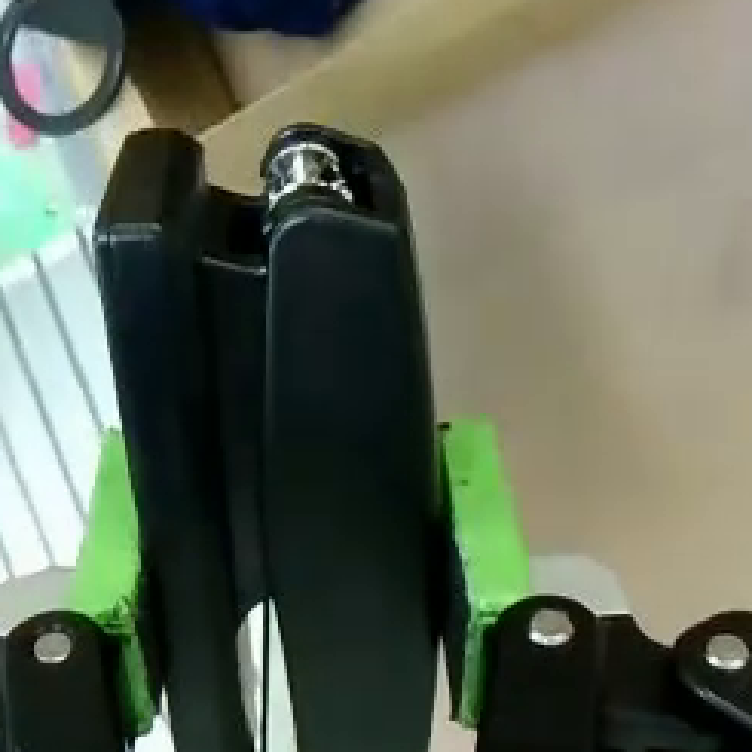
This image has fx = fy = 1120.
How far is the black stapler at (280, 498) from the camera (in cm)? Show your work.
Real size: about 3.3 cm
Endpoints: (140, 518), (437, 476)
Apparent size = sqrt((437 - 140)^2 + (518 - 476)^2) = 300 px
Depth = focal length * real size / apparent size = 1120 * 3.3 / 300 = 12.3 cm
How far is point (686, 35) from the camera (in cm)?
28.4
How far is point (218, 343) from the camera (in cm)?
11.7
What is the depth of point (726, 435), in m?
0.280
